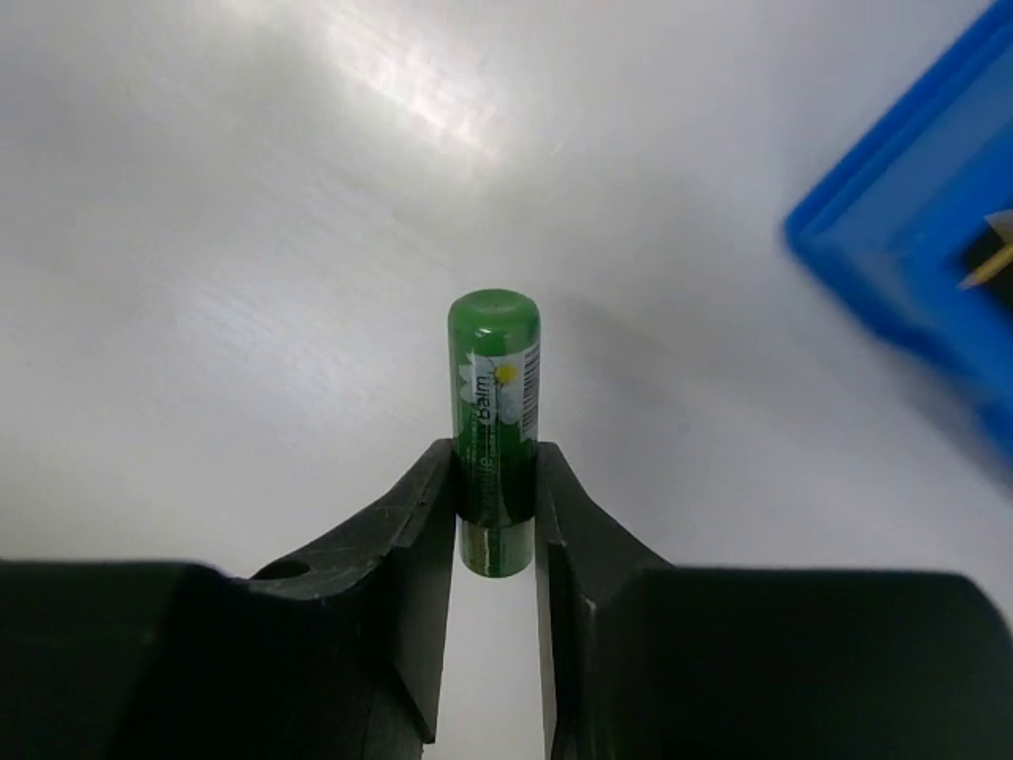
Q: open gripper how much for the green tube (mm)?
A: 17 millimeters
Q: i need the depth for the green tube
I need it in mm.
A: 118 millimeters
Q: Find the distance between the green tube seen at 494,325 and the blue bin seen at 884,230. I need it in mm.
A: 106 millimeters
